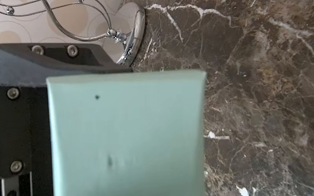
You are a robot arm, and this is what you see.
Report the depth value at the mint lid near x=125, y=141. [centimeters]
Estimated at 8.2 centimeters.
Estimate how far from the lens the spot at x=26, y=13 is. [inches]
It's roughly 23.5 inches from the lens.
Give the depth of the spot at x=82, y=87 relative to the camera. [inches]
Roughly 3.2 inches from the viewpoint.
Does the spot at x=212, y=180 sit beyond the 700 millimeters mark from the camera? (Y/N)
N
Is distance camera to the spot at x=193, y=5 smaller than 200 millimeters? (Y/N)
N
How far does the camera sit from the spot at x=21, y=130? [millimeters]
I'd say 153 millimeters.
